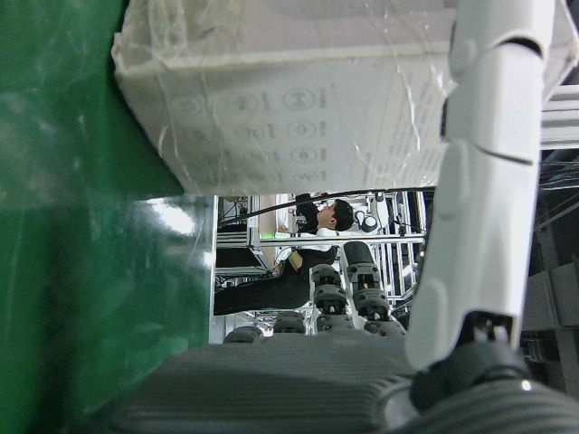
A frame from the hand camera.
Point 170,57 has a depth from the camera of 15 centimetres.
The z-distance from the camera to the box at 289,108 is 17 centimetres.
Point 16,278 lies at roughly 12 centimetres from the camera.
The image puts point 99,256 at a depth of 17 centimetres.
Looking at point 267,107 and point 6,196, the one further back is point 267,107.
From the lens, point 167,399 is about 9 centimetres away.
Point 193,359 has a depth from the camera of 10 centimetres.
